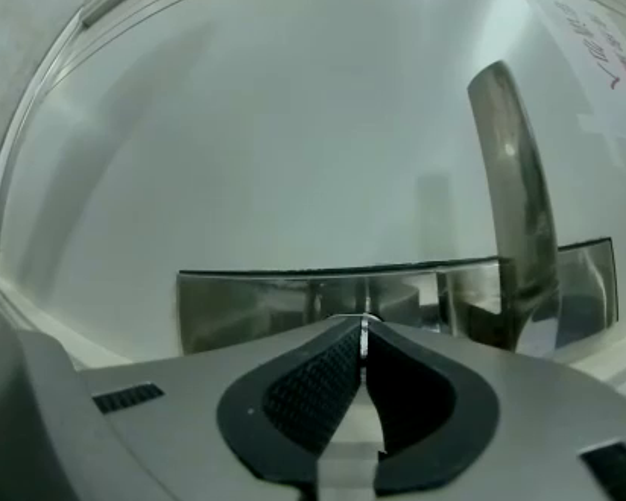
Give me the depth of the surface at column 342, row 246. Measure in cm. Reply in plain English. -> I'd estimate 15 centimeters.
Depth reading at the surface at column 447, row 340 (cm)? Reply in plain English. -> Around 8 centimeters.
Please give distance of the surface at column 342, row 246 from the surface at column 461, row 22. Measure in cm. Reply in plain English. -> Roughly 26 centimeters in a straight line.
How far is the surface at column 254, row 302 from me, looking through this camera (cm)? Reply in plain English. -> I'd estimate 15 centimeters.
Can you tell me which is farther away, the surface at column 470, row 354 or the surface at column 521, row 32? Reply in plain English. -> The surface at column 521, row 32 is the farther one.
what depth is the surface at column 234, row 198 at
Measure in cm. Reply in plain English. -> I'd estimate 17 centimeters.
